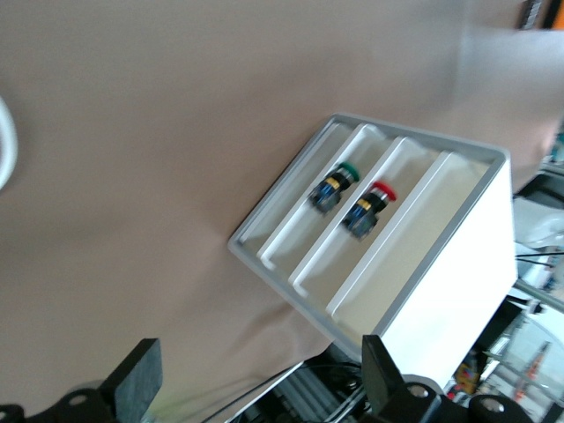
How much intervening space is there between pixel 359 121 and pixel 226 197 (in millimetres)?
233

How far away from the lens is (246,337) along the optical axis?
672 millimetres

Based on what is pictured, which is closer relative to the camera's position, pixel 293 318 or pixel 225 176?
pixel 225 176

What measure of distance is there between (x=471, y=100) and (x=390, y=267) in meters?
0.65

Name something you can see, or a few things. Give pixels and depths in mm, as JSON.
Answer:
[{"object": "button", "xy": [370, 204], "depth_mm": 448}, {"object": "drawer fronts", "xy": [453, 279], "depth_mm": 407}]

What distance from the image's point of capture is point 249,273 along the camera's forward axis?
1.998ft

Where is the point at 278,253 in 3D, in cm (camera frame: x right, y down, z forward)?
(-1.0, 5.5, 49.3)

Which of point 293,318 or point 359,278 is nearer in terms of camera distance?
point 359,278

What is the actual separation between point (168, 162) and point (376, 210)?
0.913 ft

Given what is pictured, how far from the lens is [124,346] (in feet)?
1.68

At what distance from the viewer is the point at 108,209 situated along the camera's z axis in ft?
1.38

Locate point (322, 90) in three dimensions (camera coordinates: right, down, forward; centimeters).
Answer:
(6.0, -20.0, 54.6)

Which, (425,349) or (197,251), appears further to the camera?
(197,251)

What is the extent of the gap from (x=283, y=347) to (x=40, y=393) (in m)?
0.45

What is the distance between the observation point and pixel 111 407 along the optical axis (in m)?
0.11

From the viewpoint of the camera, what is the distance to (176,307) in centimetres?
54.2

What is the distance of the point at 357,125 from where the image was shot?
0.52 metres

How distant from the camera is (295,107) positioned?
53.0 cm
